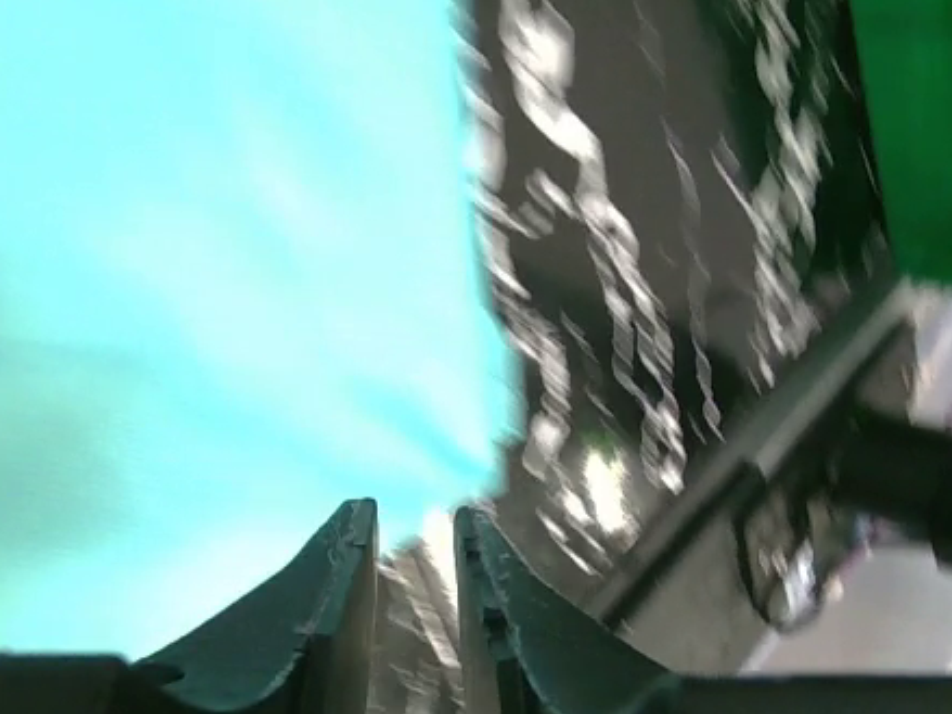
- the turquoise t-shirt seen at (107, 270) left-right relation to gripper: Left.
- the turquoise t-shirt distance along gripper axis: 6.2 cm.
